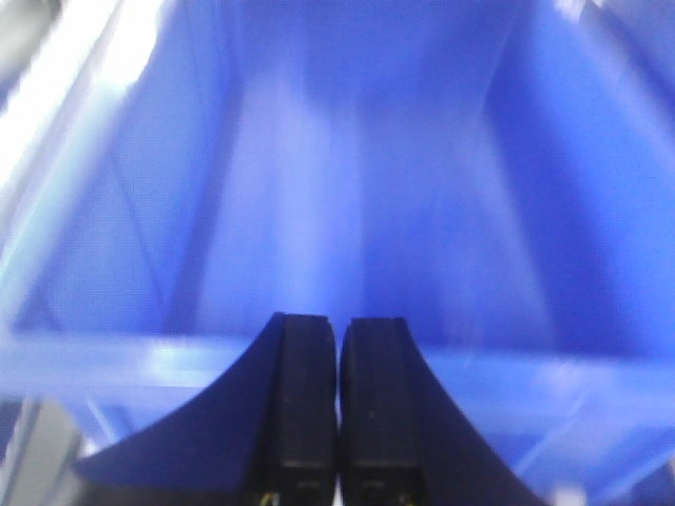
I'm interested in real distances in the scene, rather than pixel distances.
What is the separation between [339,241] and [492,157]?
0.215 metres

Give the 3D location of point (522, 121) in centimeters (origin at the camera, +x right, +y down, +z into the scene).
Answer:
(19.2, -10.7, 51.2)

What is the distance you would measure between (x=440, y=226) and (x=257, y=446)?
0.443m

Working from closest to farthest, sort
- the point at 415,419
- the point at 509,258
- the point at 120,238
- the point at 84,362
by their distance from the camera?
the point at 415,419, the point at 84,362, the point at 120,238, the point at 509,258

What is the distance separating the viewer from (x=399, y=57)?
58.2 cm

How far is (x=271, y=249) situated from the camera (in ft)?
1.510

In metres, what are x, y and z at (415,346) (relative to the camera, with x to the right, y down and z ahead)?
(0.018, 0.023, 0.105)

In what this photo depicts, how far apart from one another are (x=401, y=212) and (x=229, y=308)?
192mm

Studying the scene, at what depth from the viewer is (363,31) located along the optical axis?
1.837 ft

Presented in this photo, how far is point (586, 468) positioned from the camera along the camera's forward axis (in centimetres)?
29.7

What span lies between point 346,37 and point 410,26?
69 mm

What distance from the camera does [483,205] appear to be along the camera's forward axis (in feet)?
1.707

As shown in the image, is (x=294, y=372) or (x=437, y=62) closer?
(x=294, y=372)

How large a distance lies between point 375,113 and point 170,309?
0.335 m

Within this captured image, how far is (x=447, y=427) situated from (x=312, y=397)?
0.91 inches

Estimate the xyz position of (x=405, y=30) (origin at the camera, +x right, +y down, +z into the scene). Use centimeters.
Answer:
(8.6, -21.4, 56.0)

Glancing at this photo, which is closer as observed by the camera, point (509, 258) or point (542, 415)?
point (542, 415)

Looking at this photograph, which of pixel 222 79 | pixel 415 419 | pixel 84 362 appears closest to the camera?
pixel 415 419

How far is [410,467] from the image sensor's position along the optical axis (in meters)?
0.073

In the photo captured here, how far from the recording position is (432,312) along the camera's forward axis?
1.402 ft

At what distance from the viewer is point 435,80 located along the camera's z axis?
605mm

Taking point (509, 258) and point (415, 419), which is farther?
point (509, 258)

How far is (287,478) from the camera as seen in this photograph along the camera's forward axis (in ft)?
0.255
